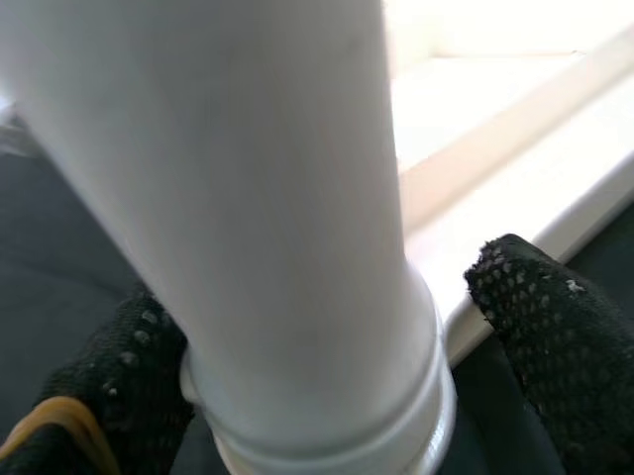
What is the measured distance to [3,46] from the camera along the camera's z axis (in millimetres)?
44

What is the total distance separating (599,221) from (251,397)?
15.2 cm

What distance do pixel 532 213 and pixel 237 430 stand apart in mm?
116

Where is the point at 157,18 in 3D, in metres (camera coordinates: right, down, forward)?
(-0.016, -0.022, 0.040)

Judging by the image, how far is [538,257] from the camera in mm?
78

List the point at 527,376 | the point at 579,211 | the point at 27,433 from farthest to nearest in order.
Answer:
the point at 579,211, the point at 527,376, the point at 27,433

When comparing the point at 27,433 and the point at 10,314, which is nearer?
the point at 27,433

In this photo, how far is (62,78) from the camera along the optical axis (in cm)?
4.3

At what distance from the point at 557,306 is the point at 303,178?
50mm

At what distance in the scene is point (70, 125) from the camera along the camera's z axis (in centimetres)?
4.7

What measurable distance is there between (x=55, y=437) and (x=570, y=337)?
2.99 inches

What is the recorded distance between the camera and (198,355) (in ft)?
0.209

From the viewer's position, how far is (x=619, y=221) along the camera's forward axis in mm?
158

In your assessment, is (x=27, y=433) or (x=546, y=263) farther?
(x=546, y=263)

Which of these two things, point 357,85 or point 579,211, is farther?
point 579,211

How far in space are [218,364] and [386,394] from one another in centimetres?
2.6

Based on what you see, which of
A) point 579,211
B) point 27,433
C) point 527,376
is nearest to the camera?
point 27,433

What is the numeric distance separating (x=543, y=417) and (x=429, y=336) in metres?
0.023

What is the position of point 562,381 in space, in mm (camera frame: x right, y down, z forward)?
(39, 24, 64)

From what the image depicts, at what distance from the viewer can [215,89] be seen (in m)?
0.043

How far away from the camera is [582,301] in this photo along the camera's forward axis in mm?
67

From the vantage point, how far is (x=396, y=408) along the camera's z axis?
0.061m

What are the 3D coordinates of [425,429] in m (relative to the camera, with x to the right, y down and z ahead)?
(0.018, 0.033, 0.067)
